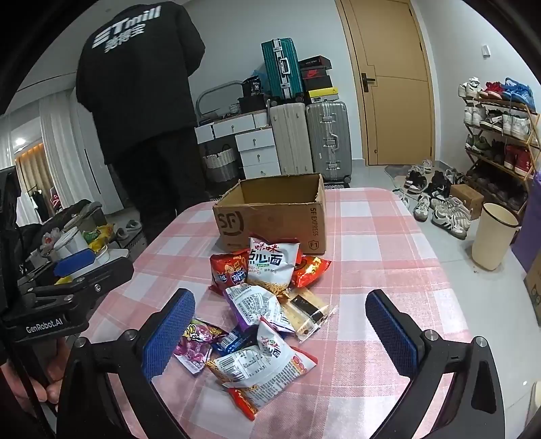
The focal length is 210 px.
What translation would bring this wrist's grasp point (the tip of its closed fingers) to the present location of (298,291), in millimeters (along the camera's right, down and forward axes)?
(27, 57, 185)

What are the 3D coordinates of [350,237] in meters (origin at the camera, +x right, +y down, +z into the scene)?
(0.147, 0.013, 0.419)

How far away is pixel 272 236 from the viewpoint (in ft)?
1.272

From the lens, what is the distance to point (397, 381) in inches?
6.85

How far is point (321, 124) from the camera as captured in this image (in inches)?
69.76

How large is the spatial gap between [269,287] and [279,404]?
16.9 cm

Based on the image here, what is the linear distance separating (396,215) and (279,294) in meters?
0.360

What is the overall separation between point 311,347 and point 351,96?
265.6 centimetres

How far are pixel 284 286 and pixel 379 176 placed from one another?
2.201m

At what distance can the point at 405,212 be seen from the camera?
1.549ft

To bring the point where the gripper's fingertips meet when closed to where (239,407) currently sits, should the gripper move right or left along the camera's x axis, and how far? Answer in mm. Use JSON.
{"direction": "left", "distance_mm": 49}

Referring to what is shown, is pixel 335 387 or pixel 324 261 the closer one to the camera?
pixel 335 387

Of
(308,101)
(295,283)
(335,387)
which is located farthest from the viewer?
(308,101)

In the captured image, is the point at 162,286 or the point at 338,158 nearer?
the point at 162,286

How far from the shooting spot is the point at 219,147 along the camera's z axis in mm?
2198

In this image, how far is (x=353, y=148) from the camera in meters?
2.421

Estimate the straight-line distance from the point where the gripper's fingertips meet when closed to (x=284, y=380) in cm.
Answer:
13.1

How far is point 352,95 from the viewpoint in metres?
2.012

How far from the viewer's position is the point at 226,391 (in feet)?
0.653

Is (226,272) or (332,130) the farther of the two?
(332,130)

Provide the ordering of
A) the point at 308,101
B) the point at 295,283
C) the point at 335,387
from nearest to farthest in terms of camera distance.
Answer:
the point at 335,387 < the point at 295,283 < the point at 308,101

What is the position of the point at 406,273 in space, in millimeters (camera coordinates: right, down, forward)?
(224, 73, 316)

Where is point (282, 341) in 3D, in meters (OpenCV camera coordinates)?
(0.002, 0.119, 0.203)

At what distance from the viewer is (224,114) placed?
80.59 inches

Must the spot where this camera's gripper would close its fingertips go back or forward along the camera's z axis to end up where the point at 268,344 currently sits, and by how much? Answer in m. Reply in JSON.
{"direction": "forward", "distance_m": 0.066}

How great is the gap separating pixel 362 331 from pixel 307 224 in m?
0.202

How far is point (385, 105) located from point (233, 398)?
293.8 centimetres
